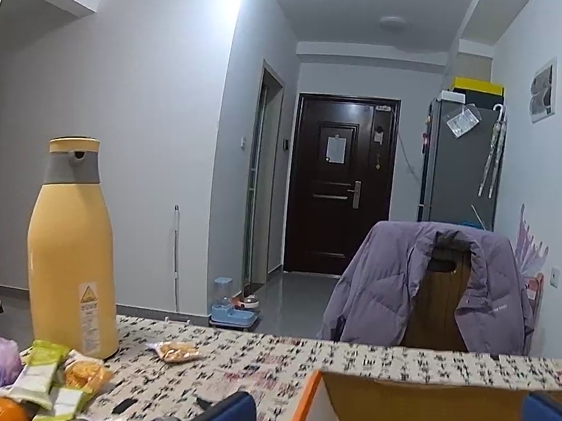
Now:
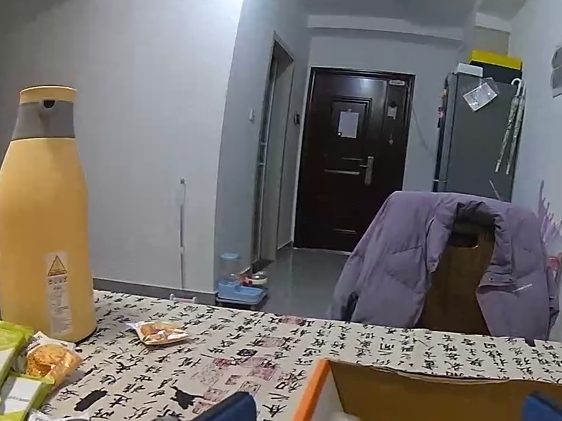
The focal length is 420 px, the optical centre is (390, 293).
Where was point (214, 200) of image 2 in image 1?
[207, 226]
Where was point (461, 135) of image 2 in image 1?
[444, 161]
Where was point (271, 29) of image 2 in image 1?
[261, 57]
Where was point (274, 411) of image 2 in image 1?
[276, 414]
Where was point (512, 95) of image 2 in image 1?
[493, 120]
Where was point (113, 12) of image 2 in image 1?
[109, 38]
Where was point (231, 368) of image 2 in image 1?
[239, 380]
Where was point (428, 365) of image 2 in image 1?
[404, 377]
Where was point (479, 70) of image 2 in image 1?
[461, 97]
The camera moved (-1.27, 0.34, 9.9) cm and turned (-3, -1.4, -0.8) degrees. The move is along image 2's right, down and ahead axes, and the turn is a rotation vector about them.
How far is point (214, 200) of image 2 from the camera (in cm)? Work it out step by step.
Same point in image 1: (207, 226)
Lens distortion: too large to triangulate
Depth ≈ 242.4 cm
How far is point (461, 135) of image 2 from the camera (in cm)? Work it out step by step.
Same point in image 1: (444, 161)
Lens distortion: too large to triangulate
Depth ≈ 279.6 cm
